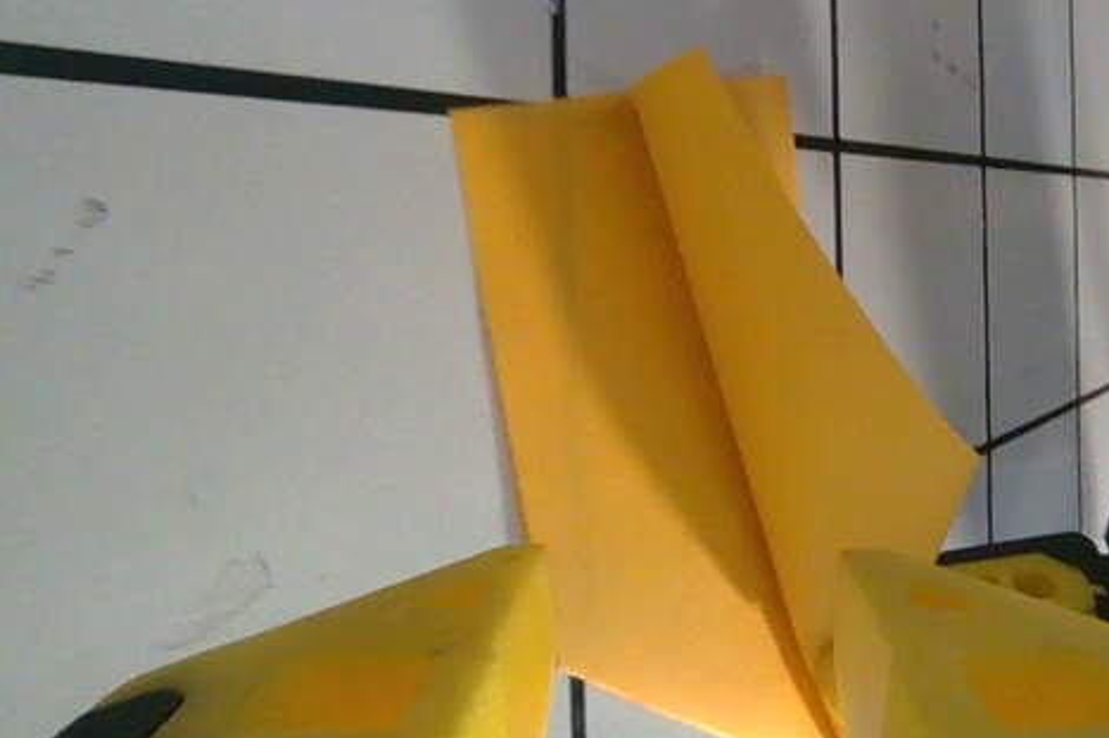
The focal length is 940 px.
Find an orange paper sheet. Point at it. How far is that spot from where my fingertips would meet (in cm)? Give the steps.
Where the fingertips would meet: pixel (691, 594), depth: about 9.4 cm
Orange paper sheet: pixel (720, 430), depth: about 20.7 cm
Forward = object depth - fingertip depth = 20.7 - 9.4 = 11.3 cm
Right of the fingertips: about 0.8 cm
Down from the fingertips: about 0.5 cm
Distance = sqrt(forward^2 + right^2 + down^2) = sqrt(11.3^2 + 0.8^2 + 0.5^2) = 11.3 cm
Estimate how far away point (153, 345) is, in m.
0.12
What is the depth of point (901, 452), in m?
0.19
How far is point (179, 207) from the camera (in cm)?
12.3
